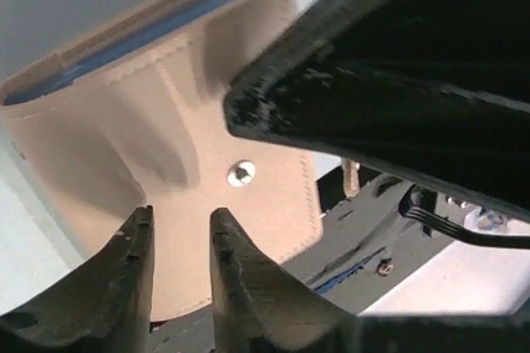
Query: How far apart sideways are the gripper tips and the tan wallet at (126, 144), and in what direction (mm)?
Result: 14 mm to the left
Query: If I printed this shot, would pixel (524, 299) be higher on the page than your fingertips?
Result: no
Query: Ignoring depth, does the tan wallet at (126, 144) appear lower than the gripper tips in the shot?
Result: no
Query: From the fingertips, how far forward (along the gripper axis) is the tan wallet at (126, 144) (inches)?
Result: 0.2 in
